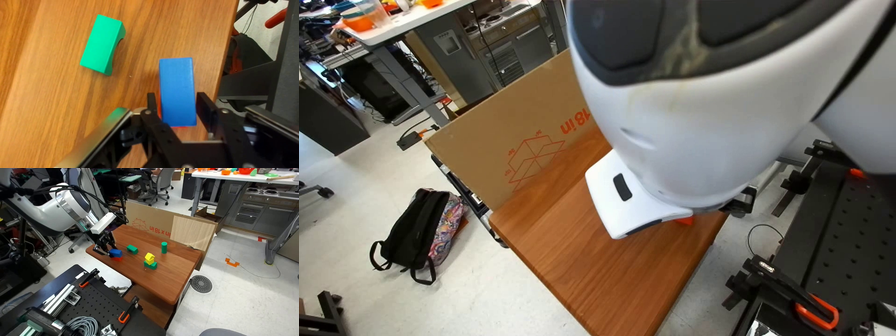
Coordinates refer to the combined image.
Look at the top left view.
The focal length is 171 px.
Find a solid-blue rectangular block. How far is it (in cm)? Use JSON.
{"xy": [178, 92], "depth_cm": 15.3}
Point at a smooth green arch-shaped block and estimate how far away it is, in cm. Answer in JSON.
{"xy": [102, 44], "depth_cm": 18.9}
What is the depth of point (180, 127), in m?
0.204
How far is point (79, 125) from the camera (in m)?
0.210
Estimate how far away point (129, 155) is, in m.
0.205
